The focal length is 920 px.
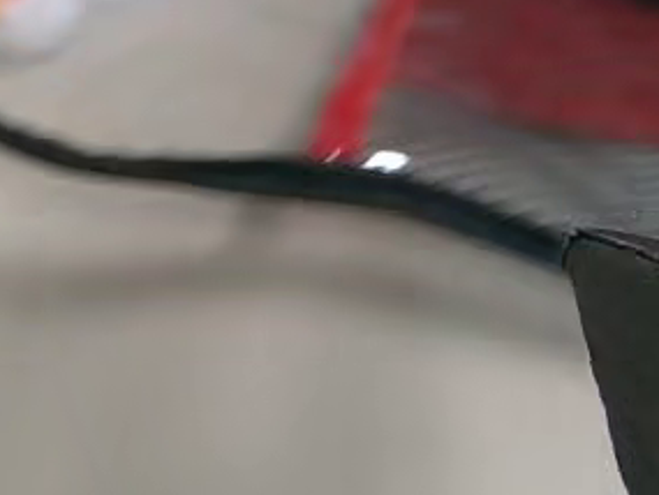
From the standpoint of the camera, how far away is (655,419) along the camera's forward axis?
9.1 cm

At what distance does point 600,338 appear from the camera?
0.339ft

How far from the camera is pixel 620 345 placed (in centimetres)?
9.8

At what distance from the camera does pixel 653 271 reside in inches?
3.62
